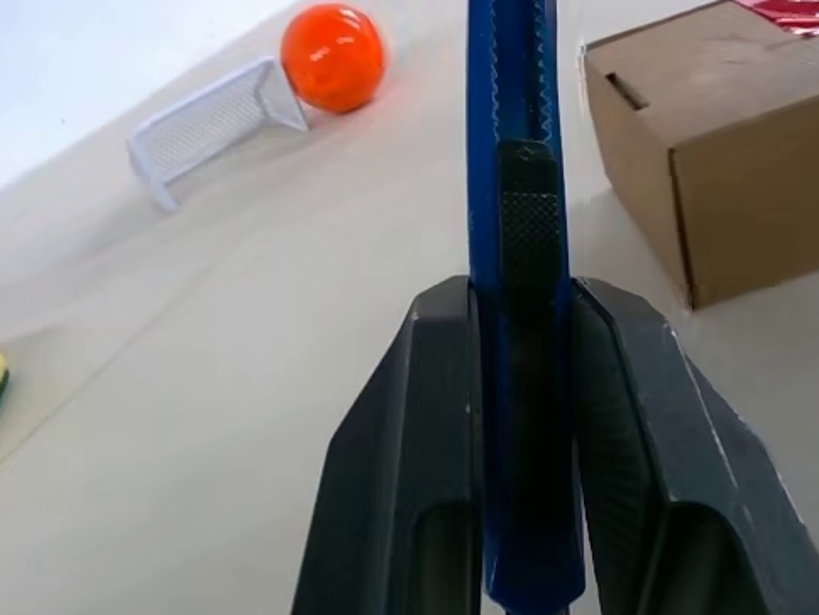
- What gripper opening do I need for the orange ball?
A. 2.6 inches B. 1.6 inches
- A.
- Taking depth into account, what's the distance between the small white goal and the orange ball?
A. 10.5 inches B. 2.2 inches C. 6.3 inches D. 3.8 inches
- D.
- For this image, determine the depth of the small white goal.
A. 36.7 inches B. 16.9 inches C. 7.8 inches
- B.
